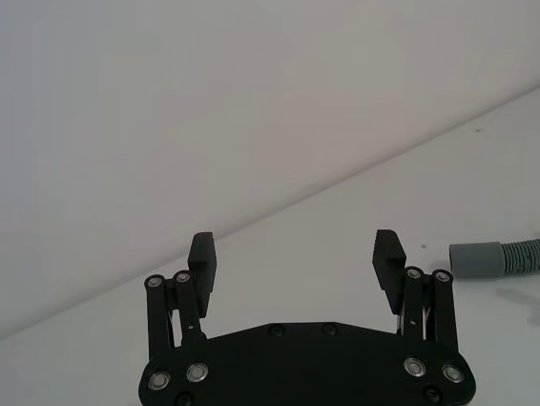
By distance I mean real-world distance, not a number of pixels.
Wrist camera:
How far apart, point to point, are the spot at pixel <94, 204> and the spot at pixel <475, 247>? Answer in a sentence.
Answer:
The spot at pixel <475, 247> lies at a distance from the spot at pixel <94, 204> of about 313 millimeters.
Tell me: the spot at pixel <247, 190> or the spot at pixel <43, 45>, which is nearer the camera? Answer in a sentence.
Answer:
Between the spot at pixel <247, 190> and the spot at pixel <43, 45>, the one more in the foreground is the spot at pixel <43, 45>.
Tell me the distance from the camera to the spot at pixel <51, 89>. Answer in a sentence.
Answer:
The spot at pixel <51, 89> sits 268 millimeters from the camera.
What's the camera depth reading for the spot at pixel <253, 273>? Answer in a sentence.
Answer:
The camera is separated from the spot at pixel <253, 273> by 338 millimeters.
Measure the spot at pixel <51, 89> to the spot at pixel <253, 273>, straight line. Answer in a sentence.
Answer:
The segment joining the spot at pixel <51, 89> and the spot at pixel <253, 273> has a length of 212 millimeters.
